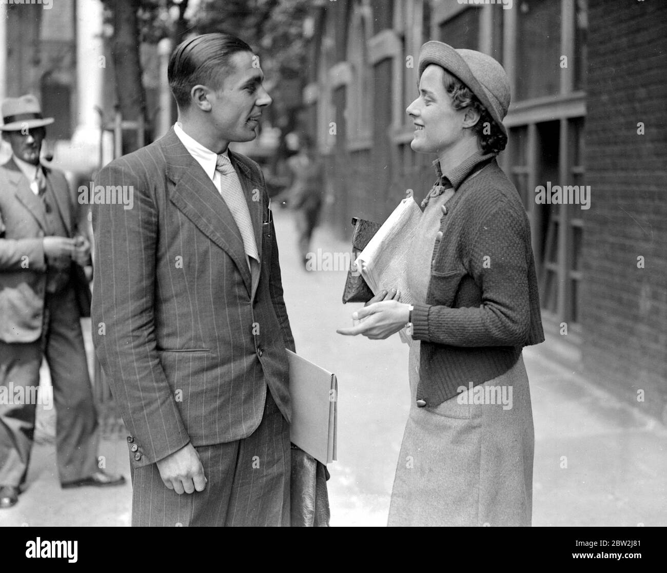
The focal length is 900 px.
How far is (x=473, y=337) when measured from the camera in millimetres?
2506

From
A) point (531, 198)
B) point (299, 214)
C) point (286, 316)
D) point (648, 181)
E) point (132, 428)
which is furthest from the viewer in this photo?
point (299, 214)

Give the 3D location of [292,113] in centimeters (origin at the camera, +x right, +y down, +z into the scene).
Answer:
(-166, -692, 3609)

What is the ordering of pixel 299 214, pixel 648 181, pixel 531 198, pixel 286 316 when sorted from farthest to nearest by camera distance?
pixel 299 214, pixel 531 198, pixel 648 181, pixel 286 316

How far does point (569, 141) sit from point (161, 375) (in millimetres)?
5757

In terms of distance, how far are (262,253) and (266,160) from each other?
44.5 meters

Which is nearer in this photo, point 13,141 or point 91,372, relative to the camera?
point 13,141

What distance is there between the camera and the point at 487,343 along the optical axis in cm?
252

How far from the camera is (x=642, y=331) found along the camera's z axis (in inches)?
247

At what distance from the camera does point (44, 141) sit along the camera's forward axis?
554 centimetres

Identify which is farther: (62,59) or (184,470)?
(62,59)

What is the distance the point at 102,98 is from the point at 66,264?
194cm

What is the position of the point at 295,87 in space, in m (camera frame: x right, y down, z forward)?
(-1.06, -5.51, 24.95)

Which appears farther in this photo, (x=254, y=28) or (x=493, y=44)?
(x=493, y=44)

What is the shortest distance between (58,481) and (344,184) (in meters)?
12.1

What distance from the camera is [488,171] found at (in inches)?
103

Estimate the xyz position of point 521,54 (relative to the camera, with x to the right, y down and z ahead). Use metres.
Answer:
(1.72, -2.12, 8.23)

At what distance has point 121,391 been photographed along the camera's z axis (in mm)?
2549

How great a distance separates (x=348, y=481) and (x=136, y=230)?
311 cm

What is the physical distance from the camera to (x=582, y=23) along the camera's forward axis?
7184mm

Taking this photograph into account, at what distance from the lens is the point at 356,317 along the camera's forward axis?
2609 millimetres

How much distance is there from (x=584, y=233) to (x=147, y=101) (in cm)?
352

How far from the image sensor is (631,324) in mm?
6434
